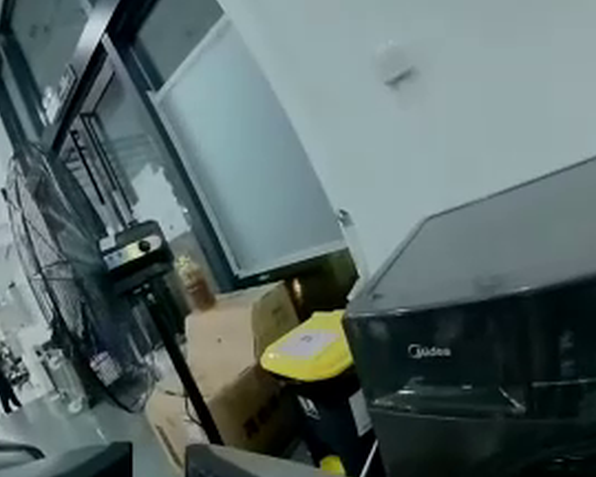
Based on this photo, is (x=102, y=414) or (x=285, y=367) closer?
(x=285, y=367)

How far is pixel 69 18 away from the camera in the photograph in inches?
82.64

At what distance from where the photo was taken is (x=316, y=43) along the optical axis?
3.465ft

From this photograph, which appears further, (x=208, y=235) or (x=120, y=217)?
(x=120, y=217)

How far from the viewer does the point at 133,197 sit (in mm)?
2265

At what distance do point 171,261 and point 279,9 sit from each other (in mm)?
901

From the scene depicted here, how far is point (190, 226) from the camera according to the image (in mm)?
1996

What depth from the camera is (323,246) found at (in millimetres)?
1680

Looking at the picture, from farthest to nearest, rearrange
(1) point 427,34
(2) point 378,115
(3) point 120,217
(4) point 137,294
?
(3) point 120,217
(2) point 378,115
(1) point 427,34
(4) point 137,294

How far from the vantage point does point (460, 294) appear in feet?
1.138

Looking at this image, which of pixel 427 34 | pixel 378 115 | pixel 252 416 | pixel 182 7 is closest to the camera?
pixel 427 34

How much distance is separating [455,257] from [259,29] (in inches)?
40.44

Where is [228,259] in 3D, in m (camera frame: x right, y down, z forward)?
(-0.401, 0.120, 1.975)

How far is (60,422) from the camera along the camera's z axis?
2.304m

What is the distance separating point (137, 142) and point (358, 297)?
82.12 inches

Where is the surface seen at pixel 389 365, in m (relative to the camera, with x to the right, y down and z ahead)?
(0.114, 0.144, 0.402)

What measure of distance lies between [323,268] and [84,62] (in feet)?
6.890

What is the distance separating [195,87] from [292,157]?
2.266 feet

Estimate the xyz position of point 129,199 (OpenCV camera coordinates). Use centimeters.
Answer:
(-122.7, -32.3, 229.5)

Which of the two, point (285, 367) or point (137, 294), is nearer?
point (137, 294)

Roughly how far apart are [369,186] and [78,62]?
86.95 inches

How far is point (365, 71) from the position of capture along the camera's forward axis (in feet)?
3.356

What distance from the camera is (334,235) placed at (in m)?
1.632
